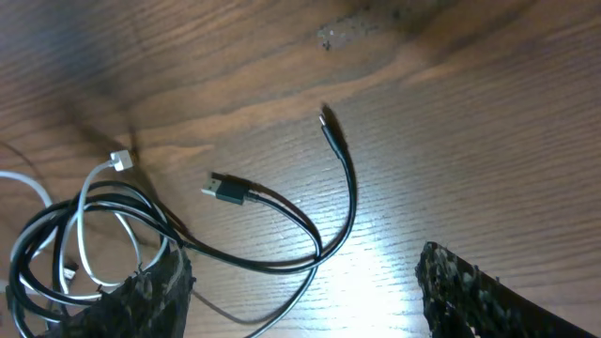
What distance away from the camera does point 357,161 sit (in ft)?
0.690

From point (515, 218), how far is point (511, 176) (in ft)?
0.093

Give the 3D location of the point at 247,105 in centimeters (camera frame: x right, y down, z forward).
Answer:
(-3.6, -4.5, 22.0)

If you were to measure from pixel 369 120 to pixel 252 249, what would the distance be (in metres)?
0.136

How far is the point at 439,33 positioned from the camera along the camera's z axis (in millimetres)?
181

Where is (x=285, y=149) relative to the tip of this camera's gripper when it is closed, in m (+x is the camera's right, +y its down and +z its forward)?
(-0.008, -0.048, 0.126)

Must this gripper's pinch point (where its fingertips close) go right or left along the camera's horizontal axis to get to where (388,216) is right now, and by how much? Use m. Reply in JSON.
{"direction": "right", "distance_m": 0.064}

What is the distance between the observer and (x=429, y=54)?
18.5 centimetres

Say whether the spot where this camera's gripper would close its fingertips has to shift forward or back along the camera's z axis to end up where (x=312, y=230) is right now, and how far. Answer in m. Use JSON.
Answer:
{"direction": "forward", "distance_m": 0.134}

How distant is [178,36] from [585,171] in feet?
0.915

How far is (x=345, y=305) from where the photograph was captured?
0.237 m

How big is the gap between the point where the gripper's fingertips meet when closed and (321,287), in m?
0.157

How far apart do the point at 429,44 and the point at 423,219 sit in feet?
0.371

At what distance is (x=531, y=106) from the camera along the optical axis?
17.9cm

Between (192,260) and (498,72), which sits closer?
(498,72)

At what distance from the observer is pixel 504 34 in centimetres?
17.4

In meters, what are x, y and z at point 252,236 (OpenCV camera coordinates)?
(-0.036, 0.055, 0.243)

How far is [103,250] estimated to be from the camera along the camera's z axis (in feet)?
0.932

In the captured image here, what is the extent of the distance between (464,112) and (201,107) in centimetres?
18.1

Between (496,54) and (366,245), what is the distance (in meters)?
0.147

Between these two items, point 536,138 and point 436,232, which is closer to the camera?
point 536,138

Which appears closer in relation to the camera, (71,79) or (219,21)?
(219,21)

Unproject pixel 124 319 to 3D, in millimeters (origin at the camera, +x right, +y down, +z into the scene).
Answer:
(-36, 32, 63)

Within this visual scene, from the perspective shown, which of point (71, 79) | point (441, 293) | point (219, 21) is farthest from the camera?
point (71, 79)

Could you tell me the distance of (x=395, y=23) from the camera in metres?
0.186

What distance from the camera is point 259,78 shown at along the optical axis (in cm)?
21.3

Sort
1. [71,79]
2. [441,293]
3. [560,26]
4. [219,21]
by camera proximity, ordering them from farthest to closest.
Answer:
[71,79], [219,21], [560,26], [441,293]
